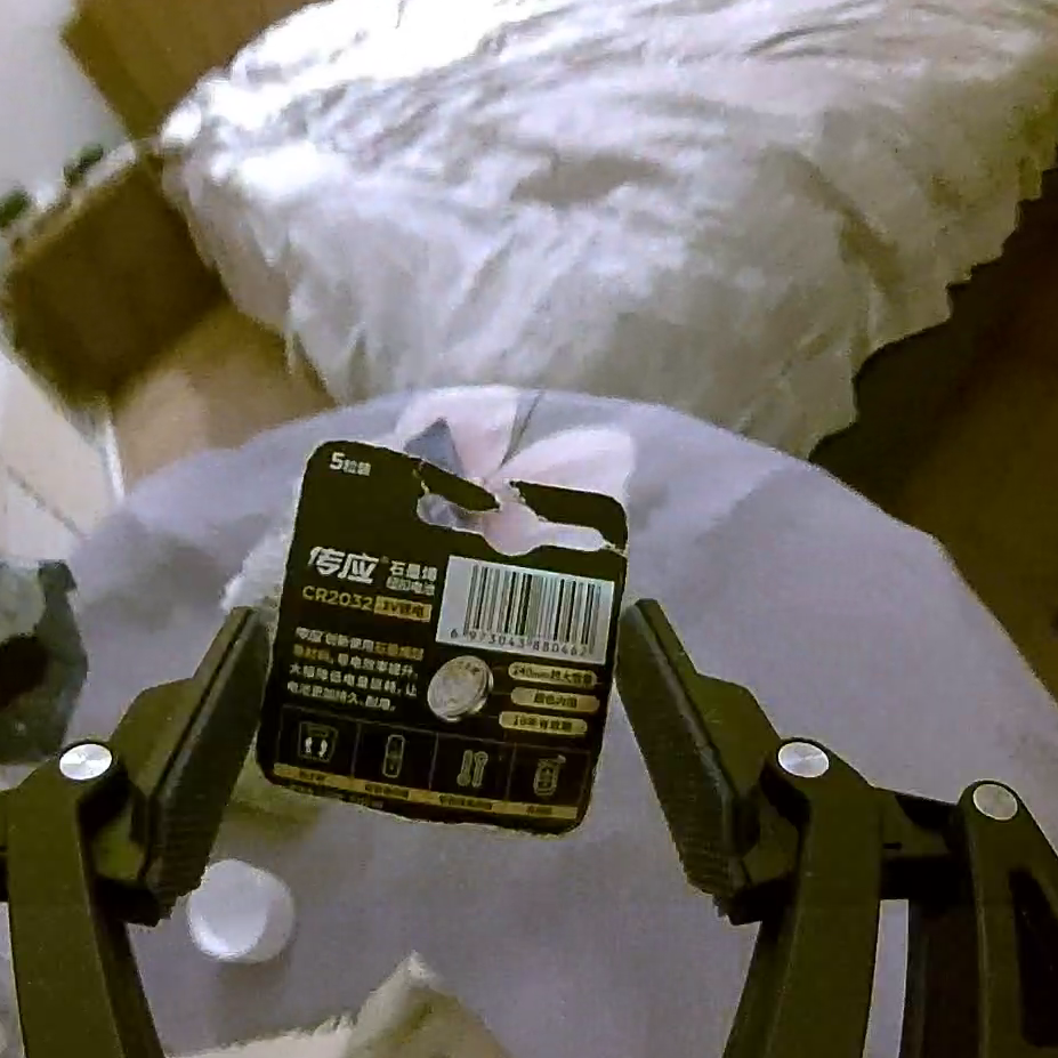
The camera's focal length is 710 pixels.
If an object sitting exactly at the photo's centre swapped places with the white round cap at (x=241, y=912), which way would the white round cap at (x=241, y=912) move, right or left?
Right.
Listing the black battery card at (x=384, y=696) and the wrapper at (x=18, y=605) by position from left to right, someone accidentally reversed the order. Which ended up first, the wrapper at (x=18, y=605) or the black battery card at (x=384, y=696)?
The black battery card.
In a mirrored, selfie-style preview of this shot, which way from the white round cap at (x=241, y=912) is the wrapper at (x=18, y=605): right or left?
Right.
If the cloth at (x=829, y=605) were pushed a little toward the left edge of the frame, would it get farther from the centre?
No.
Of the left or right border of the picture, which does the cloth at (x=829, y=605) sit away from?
Left.
